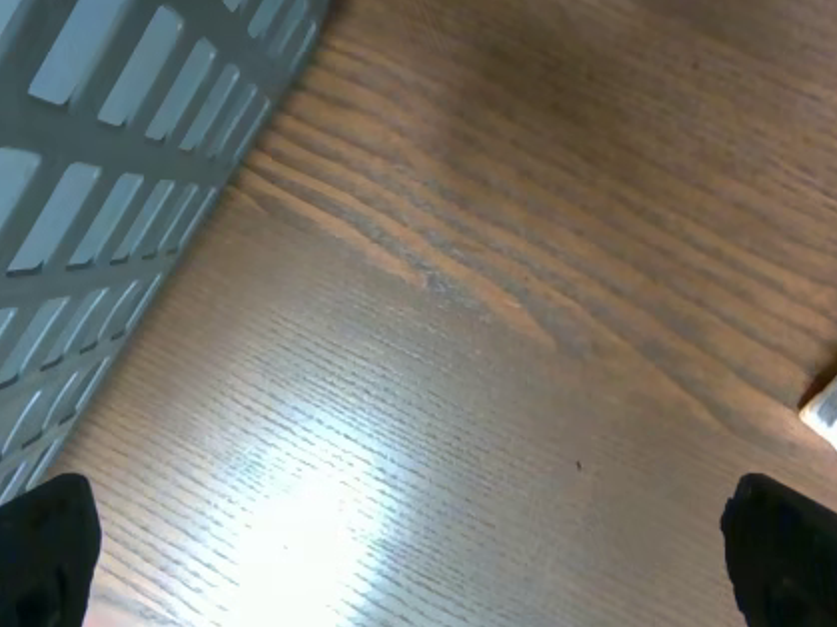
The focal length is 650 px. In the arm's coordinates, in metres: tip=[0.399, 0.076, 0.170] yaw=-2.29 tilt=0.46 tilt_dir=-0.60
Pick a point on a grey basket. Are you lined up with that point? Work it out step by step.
Grey basket: at (28, 72)
Going straight down, the gripper lands at: (426, 365)
Gap right in the picture ~ -0.060 m
Gap up in the picture ~ 0.067 m
Picture right, in the arm's axes = (cos(yaw), sin(yaw)) = (cos(-2.29), sin(-2.29)) = (-0.659, -0.752)
Picture up, in the arm's axes = (-sin(yaw), cos(yaw)) = (0.752, -0.659)
Move = gap right * picture right + gap up * picture up = -0.060 * (-0.659, -0.752) + 0.067 * (0.752, -0.659) = (0.090, 0.001) m
Target = tip + move = (0.399, 0.076) + (0.090, 0.001) = (0.489, 0.077) m
Distance to move = sqrt(0.090**2 + 0.001**2) = 0.090 m
Lined up (within 0.02 m)? 0.090 >= 0.02, so no
